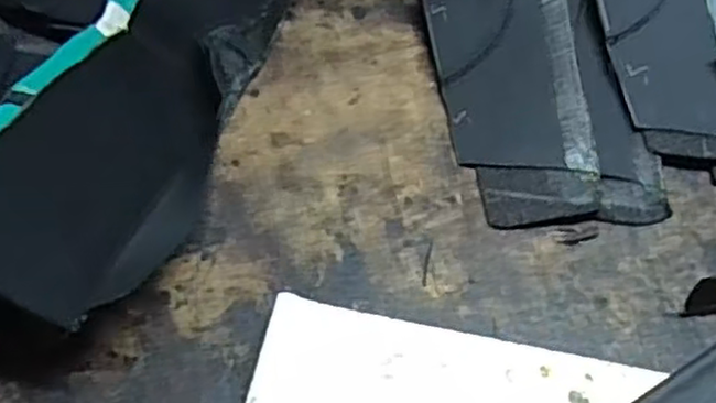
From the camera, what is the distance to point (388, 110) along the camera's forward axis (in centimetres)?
44.4

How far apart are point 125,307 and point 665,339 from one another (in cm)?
25.4

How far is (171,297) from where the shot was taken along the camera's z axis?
37.3cm

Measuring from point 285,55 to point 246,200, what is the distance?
0.104 metres

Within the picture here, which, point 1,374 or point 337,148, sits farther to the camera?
point 337,148

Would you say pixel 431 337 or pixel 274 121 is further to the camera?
pixel 274 121

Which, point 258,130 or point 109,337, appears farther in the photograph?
point 258,130

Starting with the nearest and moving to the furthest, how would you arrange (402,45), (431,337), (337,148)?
1. (431,337)
2. (337,148)
3. (402,45)

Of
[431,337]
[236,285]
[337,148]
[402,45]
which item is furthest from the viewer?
[402,45]

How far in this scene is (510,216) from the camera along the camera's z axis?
1.313 feet

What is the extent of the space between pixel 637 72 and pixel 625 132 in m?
0.040

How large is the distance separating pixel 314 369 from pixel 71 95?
0.174m

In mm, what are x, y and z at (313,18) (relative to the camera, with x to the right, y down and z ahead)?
(-26, -112, 484)

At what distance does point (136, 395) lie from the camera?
34.4 cm

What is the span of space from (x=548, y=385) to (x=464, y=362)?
3.7 cm

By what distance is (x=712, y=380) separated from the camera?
0.319m

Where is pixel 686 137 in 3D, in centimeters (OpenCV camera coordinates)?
(18.0, -3.5, 42.1)

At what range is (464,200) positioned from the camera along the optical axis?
409 millimetres

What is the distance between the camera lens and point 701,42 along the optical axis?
0.439m

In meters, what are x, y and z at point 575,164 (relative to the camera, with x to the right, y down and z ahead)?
(0.114, -0.019, 0.407)

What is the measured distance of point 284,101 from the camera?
446 millimetres

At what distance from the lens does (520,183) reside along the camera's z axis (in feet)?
1.341

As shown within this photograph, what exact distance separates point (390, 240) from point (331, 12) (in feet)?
0.547
